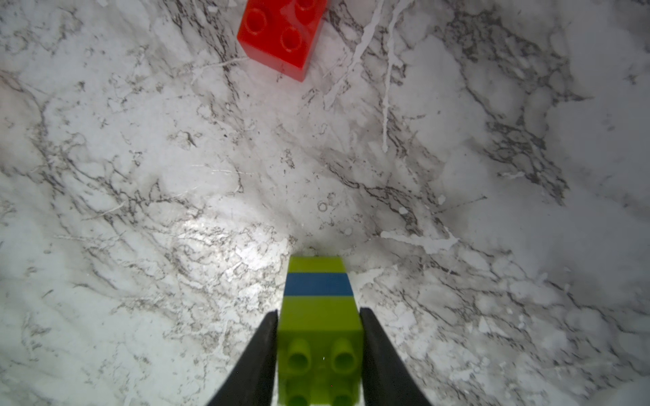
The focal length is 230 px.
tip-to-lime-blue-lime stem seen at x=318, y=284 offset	right by 0 millimetres, up by 6 millimetres, forward by 16 millimetres
